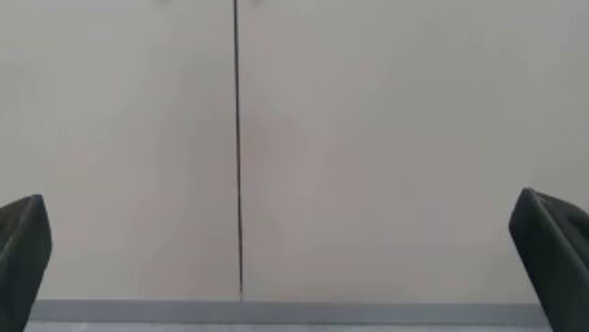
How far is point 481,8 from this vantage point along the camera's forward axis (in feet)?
1.977

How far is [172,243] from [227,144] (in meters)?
0.167

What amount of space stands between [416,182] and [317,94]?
0.543ft

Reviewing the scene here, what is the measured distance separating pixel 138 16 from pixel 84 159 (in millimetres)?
182

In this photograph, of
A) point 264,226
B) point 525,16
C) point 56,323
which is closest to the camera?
point 525,16

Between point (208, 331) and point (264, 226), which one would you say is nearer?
point (264, 226)

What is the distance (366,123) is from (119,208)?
304mm

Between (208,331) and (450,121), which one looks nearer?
(450,121)

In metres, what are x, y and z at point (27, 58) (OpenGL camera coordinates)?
(-0.262, 0.106, -0.606)

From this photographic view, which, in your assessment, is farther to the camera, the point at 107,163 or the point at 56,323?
the point at 56,323

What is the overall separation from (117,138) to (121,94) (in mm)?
55

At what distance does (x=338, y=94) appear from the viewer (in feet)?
2.134

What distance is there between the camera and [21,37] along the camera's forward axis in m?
0.592

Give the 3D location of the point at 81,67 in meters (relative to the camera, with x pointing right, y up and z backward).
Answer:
(-0.211, 0.097, -0.615)

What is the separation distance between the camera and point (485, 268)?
0.818m

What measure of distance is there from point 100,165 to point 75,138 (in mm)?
42

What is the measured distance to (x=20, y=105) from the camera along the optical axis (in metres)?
0.636

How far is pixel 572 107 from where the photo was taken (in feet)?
2.204

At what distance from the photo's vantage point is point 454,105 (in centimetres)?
66.5

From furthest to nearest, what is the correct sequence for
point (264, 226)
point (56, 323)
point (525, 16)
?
point (56, 323) > point (264, 226) > point (525, 16)

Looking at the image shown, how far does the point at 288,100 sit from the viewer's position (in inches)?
25.60

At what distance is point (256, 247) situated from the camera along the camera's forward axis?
2.548 feet

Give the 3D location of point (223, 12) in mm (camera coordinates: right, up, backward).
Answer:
(-66, 140, -591)
